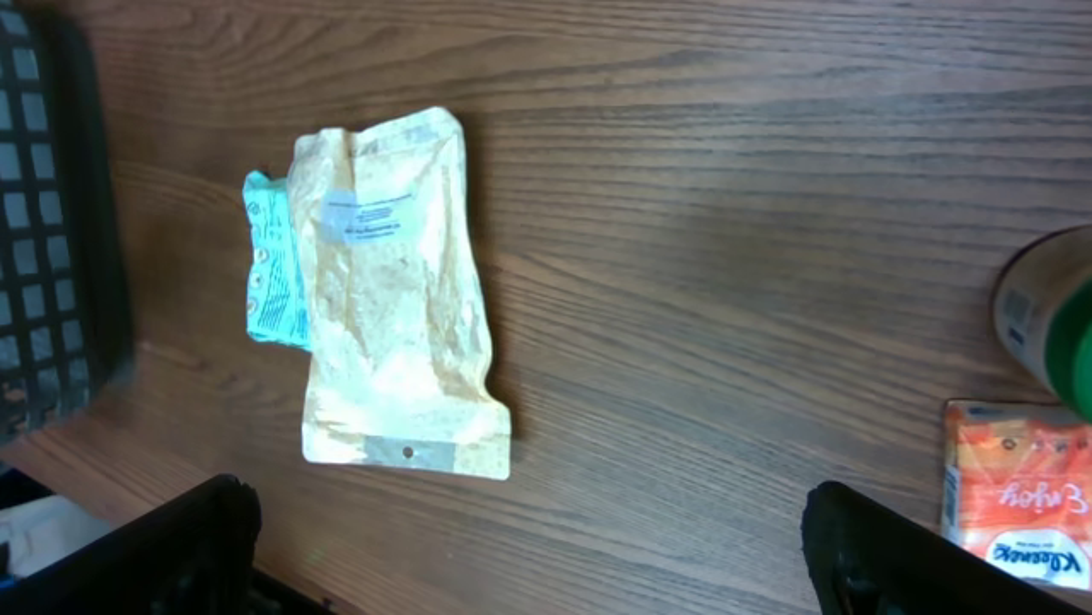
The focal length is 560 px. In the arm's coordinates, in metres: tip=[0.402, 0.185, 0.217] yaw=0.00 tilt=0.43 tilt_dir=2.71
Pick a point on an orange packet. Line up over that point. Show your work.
Orange packet: pixel (1016, 496)
Going straight down, the gripper lands at: (704, 274)
Error right in the picture: about 0.139 m
Error up in the picture: about -0.078 m
Picture right, in the arm's axes = (cos(yaw), sin(yaw)) = (cos(0.00), sin(0.00)) = (1.000, 0.000)
Picture up, in the arm's axes = (-sin(yaw), cos(yaw)) = (0.000, 1.000)
Move = error right * picture right + error up * picture up = 0.139 * (1.000, 0.000) + (-0.078) * (0.000, 1.000) = (0.139, -0.078) m
New position = tip + move = (0.402, 0.185) + (0.139, -0.078) = (0.541, 0.107) m
Length of the move = sqrt(0.139^2 + (-0.078)^2) = 0.159 m
Lined up before the move (within 0.02 m)? 0.159 >= 0.02, so no
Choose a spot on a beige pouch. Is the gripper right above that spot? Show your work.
Beige pouch: pixel (396, 292)
Going straight down, the gripper lands at: (704, 274)
Error right in the picture: about -0.175 m
Error up in the picture: about -0.020 m
Picture right, in the arm's axes = (cos(yaw), sin(yaw)) = (cos(0.00), sin(0.00)) = (1.000, 0.000)
Picture up, in the arm's axes = (-sin(yaw), cos(yaw)) = (0.000, 1.000)
Move = error right * picture right + error up * picture up = -0.175 * (1.000, 0.000) + (-0.020) * (0.000, 1.000) = (-0.175, -0.020) m
New position = tip + move = (0.402, 0.185) + (-0.175, -0.020) = (0.227, 0.165) m
Length of the move = sqrt((-0.175)^2 + (-0.020)^2) = 0.176 m
Lined up (within 0.02 m)? 0.176 >= 0.02, so no
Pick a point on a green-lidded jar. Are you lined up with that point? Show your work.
Green-lidded jar: pixel (1050, 316)
Going straight down, the gripper lands at: (704, 274)
Error right in the picture: about 0.124 m
Error up in the picture: about 0.007 m, after correcting for the viewing angle (in raw pixels, the point is below the landing spot)
Picture right, in the arm's axes = (cos(yaw), sin(yaw)) = (cos(0.00), sin(0.00)) = (1.000, 0.000)
Picture up, in the arm's axes = (-sin(yaw), cos(yaw)) = (0.000, 1.000)
Move = error right * picture right + error up * picture up = 0.124 * (1.000, 0.000) + 0.007 * (0.000, 1.000) = (0.124, 0.007) m
New position = tip + move = (0.402, 0.185) + (0.124, 0.007) = (0.526, 0.192) m
Length of the move = sqrt(0.124^2 + 0.007^2) = 0.124 m
Lined up (within 0.02 m)? 0.124 >= 0.02, so no
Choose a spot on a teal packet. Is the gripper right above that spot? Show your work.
Teal packet: pixel (273, 272)
Going straight down, the gripper lands at: (704, 274)
Error right in the picture: about -0.294 m
Error up in the picture: about -0.019 m
Picture right, in the arm's axes = (cos(yaw), sin(yaw)) = (cos(0.00), sin(0.00)) = (1.000, 0.000)
Picture up, in the arm's axes = (-sin(yaw), cos(yaw)) = (0.000, 1.000)
Move = error right * picture right + error up * picture up = -0.294 * (1.000, 0.000) + (-0.019) * (0.000, 1.000) = (-0.294, -0.019) m
New position = tip + move = (0.402, 0.185) + (-0.294, -0.019) = (0.108, 0.166) m
Length of the move = sqrt((-0.294)^2 + (-0.019)^2) = 0.295 m
Lined up (within 0.02 m)? 0.295 >= 0.02, so no
